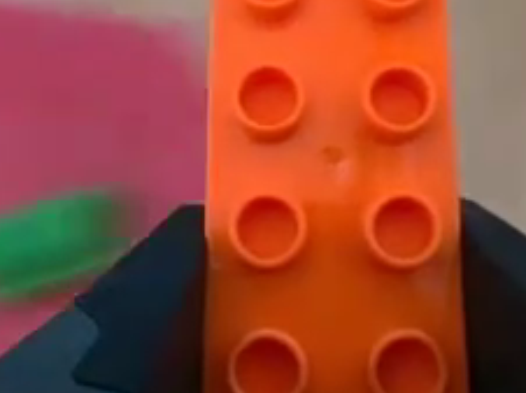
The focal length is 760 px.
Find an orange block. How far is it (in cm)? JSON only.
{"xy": [336, 361], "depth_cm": 8.6}
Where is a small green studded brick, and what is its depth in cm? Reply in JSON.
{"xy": [40, 247], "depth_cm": 29.0}
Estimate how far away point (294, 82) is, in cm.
9.4
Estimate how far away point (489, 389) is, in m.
0.08
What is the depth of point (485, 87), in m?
0.28
